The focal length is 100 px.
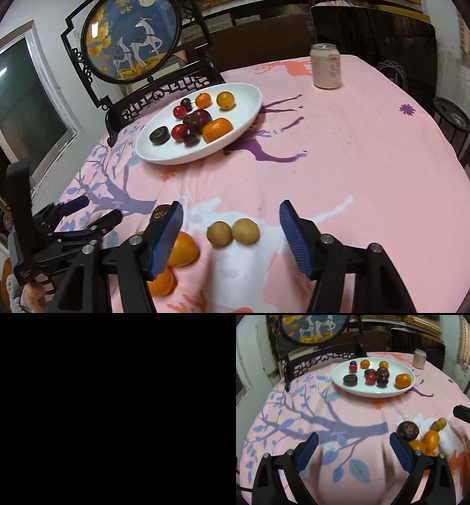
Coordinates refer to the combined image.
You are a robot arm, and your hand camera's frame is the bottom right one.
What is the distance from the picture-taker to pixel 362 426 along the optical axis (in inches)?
6.81

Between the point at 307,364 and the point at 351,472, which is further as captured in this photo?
the point at 307,364

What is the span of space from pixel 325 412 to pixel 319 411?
16mm

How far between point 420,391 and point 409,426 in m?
0.159

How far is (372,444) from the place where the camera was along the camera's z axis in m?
0.147

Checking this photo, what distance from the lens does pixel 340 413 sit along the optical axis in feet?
0.645

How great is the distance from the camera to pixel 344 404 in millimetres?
214

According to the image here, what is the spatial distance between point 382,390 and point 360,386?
6.1cm

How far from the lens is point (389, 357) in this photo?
1.438 ft

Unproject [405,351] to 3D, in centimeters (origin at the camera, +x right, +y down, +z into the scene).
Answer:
(131.7, -146.2, 179.4)

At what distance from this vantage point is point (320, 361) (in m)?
0.362

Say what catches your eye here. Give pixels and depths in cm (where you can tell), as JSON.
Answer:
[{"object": "white plate", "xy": [353, 389]}, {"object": "pink drink can", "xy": [419, 359], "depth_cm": 30.4}, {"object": "round framed deer screen", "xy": [313, 324]}, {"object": "dark chestnut", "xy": [408, 430], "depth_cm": 13.5}]

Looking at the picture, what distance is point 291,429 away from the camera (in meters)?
0.179

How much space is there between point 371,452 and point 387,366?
0.923 feet

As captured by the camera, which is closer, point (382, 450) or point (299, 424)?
point (382, 450)

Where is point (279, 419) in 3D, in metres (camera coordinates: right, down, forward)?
(-0.204, 0.030, 0.202)

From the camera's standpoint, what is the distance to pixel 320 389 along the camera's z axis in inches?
10.46

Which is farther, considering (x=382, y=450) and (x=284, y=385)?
(x=284, y=385)
